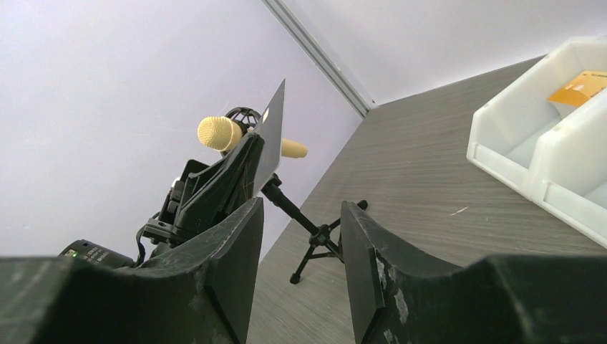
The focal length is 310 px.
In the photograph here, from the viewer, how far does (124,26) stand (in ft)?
2.146

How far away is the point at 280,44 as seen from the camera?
0.830 m

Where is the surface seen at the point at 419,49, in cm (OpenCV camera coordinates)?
(25.0, -27.3, 67.7)

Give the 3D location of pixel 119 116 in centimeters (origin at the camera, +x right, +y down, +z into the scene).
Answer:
(-38.9, -11.9, 64.5)

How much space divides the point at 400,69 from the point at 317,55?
0.239m

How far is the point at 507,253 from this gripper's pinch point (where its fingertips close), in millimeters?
293

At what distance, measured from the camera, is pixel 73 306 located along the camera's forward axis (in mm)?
34

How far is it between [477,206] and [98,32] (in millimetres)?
765

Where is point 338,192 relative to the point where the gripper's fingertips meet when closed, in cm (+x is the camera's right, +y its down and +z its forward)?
(7.7, 2.6, 54.5)

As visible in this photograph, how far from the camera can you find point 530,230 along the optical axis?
12.96 inches

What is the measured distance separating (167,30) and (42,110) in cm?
30.0

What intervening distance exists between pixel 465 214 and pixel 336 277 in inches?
8.54

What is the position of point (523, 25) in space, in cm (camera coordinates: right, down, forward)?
(37.1, -25.1, 52.0)

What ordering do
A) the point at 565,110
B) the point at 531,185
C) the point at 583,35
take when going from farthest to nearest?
the point at 583,35
the point at 565,110
the point at 531,185

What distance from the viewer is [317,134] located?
876 millimetres

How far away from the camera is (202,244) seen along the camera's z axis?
9.0 centimetres

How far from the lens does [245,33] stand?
2.565ft

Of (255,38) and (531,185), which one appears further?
(255,38)

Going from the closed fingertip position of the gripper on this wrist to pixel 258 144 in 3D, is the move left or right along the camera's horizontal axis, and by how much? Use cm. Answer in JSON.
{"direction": "left", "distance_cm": 2.8}

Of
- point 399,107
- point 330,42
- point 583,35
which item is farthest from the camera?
point 330,42

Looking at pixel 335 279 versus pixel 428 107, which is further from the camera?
pixel 428 107

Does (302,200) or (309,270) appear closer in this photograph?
(309,270)

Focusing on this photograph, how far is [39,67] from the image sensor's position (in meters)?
0.582

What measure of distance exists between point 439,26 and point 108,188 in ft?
2.445

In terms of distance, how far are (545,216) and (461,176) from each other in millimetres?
137

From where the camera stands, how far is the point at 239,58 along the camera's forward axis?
30.44 inches

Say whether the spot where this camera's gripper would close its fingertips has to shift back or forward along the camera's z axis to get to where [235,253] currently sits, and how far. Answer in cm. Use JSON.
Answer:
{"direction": "back", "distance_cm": 5.5}
